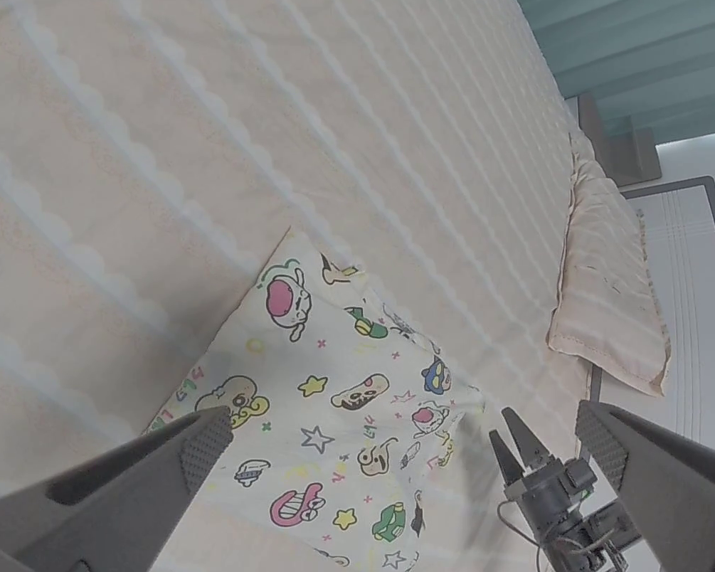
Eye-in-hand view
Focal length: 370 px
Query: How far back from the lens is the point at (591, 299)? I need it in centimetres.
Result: 73.2 cm
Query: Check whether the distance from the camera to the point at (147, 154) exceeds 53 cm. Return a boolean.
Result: False
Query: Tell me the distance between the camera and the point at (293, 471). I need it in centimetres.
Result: 29.7 cm
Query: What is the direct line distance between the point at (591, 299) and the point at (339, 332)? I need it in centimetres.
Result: 68.5 cm
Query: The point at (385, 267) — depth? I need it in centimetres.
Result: 39.8 cm
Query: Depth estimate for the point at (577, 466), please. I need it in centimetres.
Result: 36.4 cm
